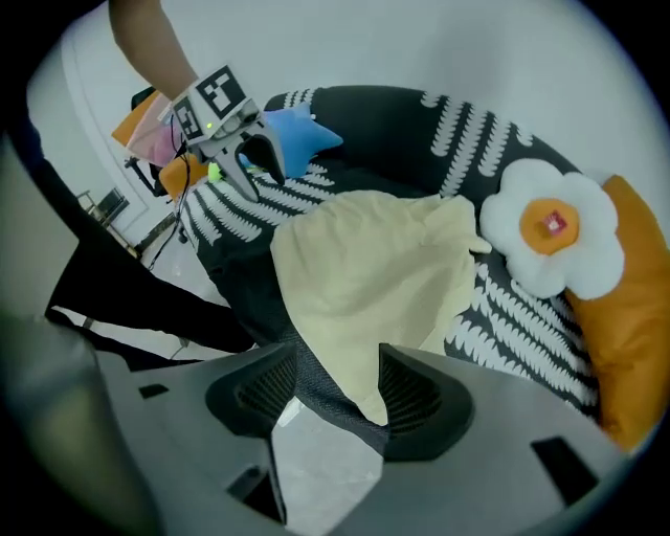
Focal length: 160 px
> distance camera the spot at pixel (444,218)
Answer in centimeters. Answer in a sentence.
The camera sees the spot at pixel (444,218) at a depth of 27.8 centimeters.
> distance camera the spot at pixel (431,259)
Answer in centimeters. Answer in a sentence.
The camera sees the spot at pixel (431,259) at a depth of 22.1 centimeters.
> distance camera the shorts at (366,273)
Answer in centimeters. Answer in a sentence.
The camera sees the shorts at (366,273) at a depth of 24.7 centimeters.
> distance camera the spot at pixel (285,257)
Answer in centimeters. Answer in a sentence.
The camera sees the spot at pixel (285,257) at a depth of 26.4 centimeters.
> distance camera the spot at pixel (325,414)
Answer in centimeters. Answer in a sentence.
The camera sees the spot at pixel (325,414) at a depth of 16.7 centimeters.
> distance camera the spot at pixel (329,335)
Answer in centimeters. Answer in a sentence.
The camera sees the spot at pixel (329,335) at a depth of 20.2 centimeters.
